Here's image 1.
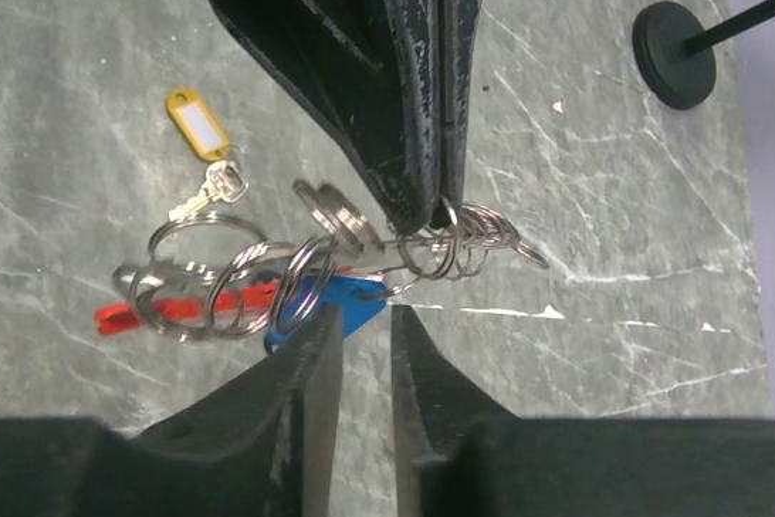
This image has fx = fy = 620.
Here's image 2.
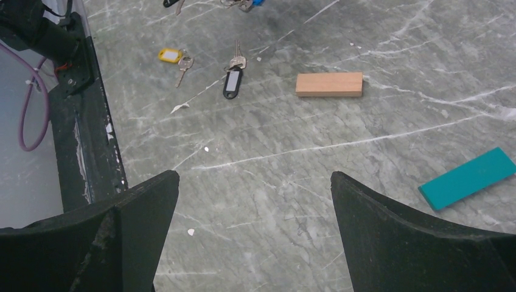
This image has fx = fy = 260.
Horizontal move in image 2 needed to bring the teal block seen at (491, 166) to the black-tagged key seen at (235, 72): left.
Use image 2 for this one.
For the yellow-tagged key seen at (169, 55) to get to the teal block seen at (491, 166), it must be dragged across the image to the right.
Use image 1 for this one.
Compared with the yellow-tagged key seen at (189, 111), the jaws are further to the right in the image.
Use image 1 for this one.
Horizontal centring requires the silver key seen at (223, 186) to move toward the right.
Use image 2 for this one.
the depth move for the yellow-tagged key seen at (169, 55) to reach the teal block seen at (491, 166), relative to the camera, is closer
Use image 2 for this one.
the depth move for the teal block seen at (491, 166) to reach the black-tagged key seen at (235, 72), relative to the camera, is farther
